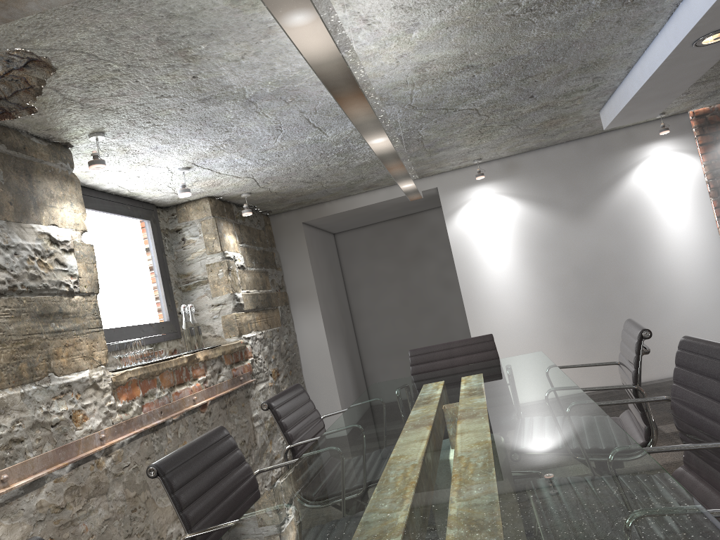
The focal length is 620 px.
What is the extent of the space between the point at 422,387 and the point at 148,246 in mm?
2330

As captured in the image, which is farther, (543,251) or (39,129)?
(543,251)

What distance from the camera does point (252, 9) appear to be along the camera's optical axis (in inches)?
80.2

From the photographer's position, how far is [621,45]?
3180 millimetres

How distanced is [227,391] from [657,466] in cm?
305

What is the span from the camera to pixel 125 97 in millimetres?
2508

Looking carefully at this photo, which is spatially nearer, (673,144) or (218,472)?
(218,472)

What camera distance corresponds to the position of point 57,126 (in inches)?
105

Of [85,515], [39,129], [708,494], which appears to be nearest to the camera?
[708,494]

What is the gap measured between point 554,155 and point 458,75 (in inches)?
103

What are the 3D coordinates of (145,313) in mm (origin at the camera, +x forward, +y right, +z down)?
(4036, -1386, 284)

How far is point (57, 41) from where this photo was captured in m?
1.97

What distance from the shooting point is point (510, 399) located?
214 centimetres

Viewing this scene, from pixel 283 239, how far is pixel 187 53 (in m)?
3.64

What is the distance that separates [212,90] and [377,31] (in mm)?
741

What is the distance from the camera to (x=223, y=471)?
1.93 meters

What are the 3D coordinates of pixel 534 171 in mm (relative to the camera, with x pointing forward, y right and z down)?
(5464, 1525, -860)

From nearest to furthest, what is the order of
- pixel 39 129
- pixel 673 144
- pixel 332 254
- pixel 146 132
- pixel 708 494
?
pixel 708 494
pixel 39 129
pixel 146 132
pixel 673 144
pixel 332 254

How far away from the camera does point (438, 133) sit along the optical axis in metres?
4.16

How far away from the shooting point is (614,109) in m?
4.16

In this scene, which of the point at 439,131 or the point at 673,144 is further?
the point at 673,144

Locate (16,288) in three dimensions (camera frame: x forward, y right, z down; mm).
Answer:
(2372, -1307, 71)

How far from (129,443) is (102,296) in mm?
1083
